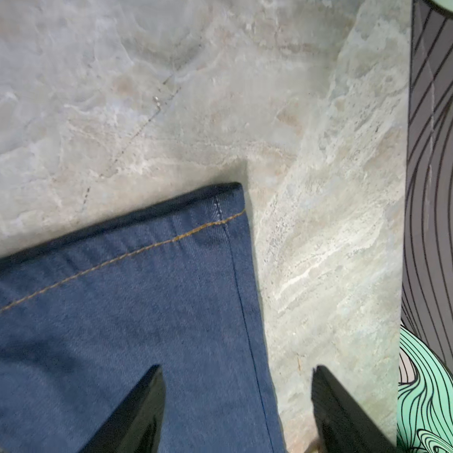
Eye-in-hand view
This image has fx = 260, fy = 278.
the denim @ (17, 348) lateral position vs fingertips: left: 0.096 m
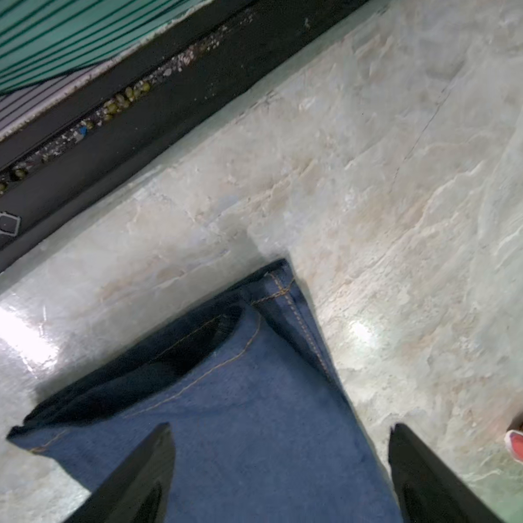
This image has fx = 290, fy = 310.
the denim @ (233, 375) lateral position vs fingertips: left: 0.026 m
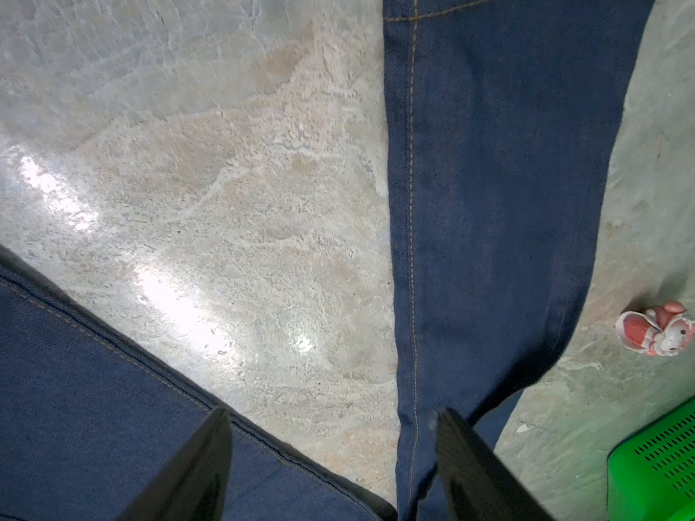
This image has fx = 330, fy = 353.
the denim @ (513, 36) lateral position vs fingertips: right: 0.100 m
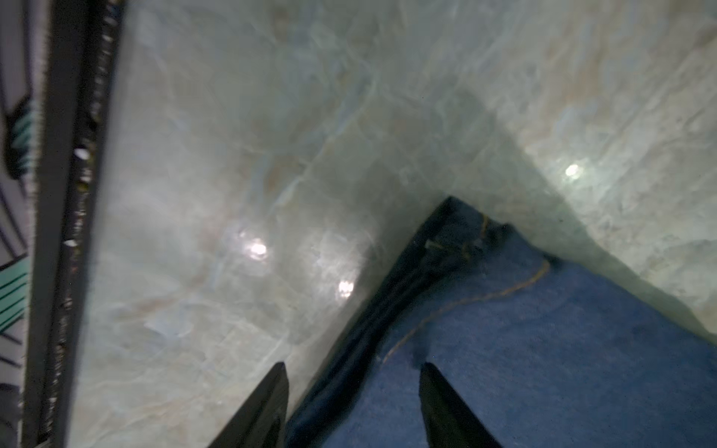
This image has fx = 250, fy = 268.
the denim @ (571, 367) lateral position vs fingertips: right: 0.102 m
